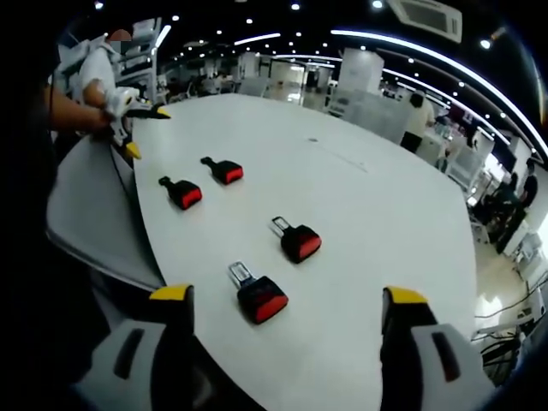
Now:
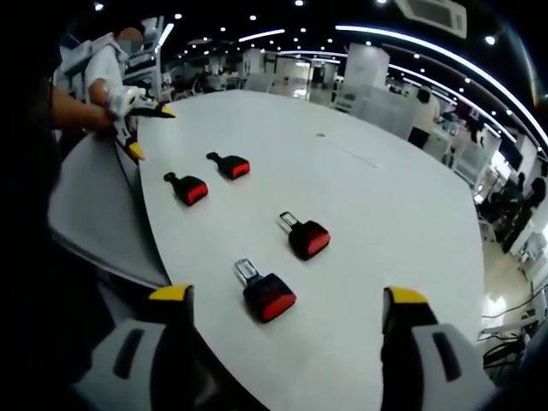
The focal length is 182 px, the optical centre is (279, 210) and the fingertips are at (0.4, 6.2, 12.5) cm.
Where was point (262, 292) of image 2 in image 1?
[255, 294]
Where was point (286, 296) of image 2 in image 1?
[278, 298]
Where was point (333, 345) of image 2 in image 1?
[325, 346]
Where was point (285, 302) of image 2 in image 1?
[278, 304]
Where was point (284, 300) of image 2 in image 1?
[277, 301]
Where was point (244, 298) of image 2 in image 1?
[238, 300]
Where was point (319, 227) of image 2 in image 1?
[311, 231]
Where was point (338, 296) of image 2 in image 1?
[329, 298]
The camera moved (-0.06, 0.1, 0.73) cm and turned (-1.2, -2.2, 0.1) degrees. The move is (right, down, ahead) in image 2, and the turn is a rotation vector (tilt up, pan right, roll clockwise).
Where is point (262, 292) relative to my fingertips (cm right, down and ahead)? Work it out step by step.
Match in image 1: (255, 294)
Lens distortion: small
Corrected for the turn = (255, 294) rotated by (1.2, 2.2, -0.1) degrees = (262, 289)
Disparity in y = 289 − 292 = -3 px, too small to triangulate
Depth ≈ 19.0 cm
Right of the camera ≈ -2.0 cm
Down from the camera ≈ 9.3 cm
From the fingertips = (right, down, depth) − fingertips = (-2.0, 9.3, 19.0) − (0.4, 6.2, 12.5) = (-2.4, 3.1, 6.5) cm
Between the fingers? no
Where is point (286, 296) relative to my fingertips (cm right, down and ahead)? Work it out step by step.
Match in image 1: (278, 298)
Lens distortion: small
Corrected for the turn = (278, 298) rotated by (1.2, 2.2, -0.1) degrees = (285, 293)
Disparity in y = 293 − 296 = -3 px, too small to triangulate
Depth ≈ 19.1 cm
Right of the camera ≈ 0.8 cm
Down from the camera ≈ 9.9 cm
From the fingertips = (right, down, depth) − fingertips = (0.8, 9.9, 19.1) − (0.4, 6.2, 12.5) = (0.4, 3.7, 6.6) cm
Between the fingers? no
